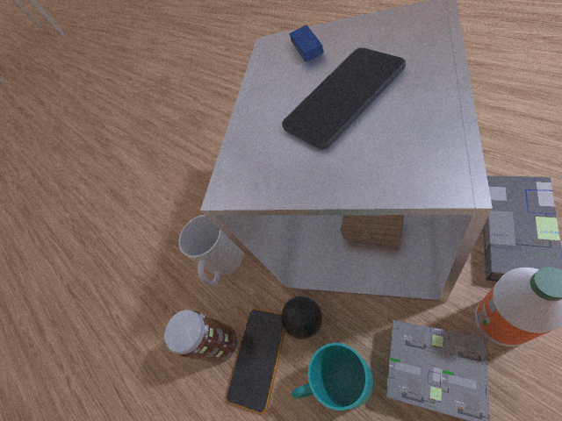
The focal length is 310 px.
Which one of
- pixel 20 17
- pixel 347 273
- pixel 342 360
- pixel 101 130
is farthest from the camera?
pixel 20 17

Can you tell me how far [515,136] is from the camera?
583 mm

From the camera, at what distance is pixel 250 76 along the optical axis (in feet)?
1.414

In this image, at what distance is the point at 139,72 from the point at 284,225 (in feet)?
3.222

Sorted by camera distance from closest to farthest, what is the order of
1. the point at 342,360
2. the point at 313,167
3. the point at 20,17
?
the point at 313,167 → the point at 342,360 → the point at 20,17

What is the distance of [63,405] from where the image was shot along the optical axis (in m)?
0.593

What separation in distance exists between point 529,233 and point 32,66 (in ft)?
6.819

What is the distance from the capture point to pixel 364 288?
518mm

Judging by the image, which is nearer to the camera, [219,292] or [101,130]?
[219,292]

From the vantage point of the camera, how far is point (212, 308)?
0.598 m

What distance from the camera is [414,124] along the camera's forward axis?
0.307 metres

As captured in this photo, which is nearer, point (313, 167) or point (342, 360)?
point (313, 167)

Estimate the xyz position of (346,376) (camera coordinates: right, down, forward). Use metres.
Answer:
(0.098, 0.249, 0.470)

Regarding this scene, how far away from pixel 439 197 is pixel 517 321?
196 millimetres

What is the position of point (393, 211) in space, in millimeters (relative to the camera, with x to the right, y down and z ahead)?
(99, 1, 274)

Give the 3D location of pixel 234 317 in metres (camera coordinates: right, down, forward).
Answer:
(-0.086, 0.196, 0.576)

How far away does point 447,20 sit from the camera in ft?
1.202

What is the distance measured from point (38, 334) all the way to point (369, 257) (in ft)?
2.412

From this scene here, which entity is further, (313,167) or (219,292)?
(219,292)

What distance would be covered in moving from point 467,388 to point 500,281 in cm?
14.3

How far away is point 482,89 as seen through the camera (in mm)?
657

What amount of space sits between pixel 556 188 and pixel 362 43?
40.9cm

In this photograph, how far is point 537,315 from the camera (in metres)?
0.323
